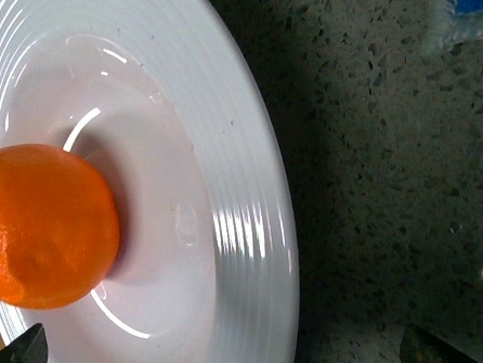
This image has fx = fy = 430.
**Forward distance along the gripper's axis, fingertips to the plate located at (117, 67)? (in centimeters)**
9.5

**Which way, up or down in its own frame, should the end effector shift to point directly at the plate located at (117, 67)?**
up

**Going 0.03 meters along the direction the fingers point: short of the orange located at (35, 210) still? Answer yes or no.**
Yes.

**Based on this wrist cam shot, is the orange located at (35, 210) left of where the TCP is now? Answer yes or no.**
Yes.

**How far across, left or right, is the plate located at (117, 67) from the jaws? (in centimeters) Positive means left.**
3.1

